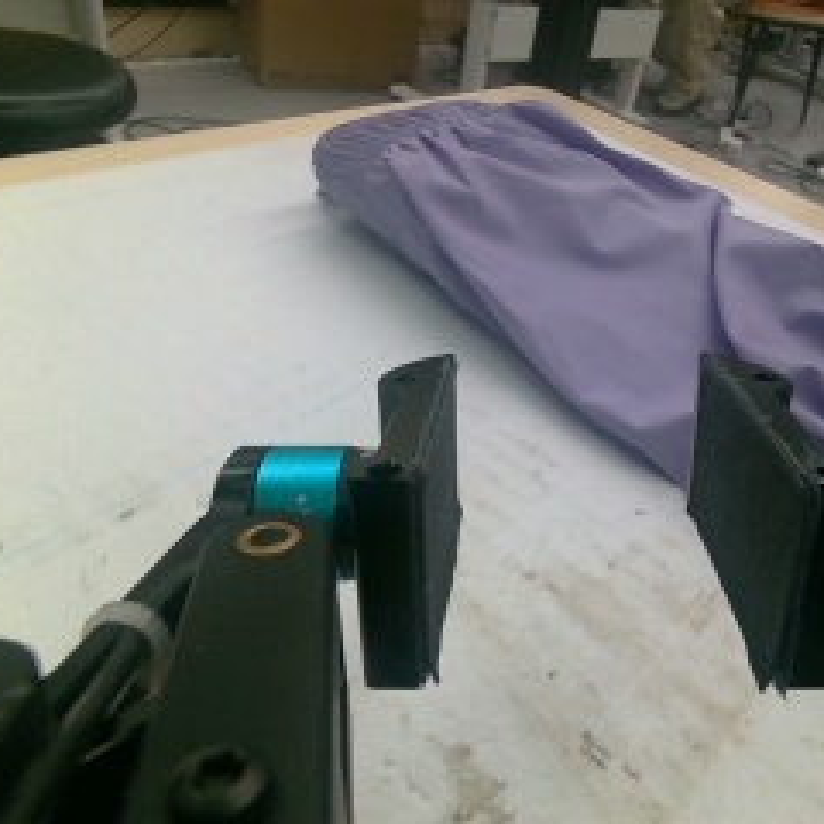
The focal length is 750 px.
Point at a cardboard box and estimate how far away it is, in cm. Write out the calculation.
Pixel: (321, 42)
Opposite edges: (242, 44), (417, 44)
Apparent span = 417 - 242 = 175 px
True span: about 55.5 cm
Depth = focal length * true span / apparent span = 750 * 55.5 / 175 = 237.9 cm
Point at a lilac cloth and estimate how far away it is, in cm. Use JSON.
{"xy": [595, 255], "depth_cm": 32.6}
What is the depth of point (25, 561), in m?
0.186
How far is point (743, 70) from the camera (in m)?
3.004
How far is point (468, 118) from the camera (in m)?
0.371
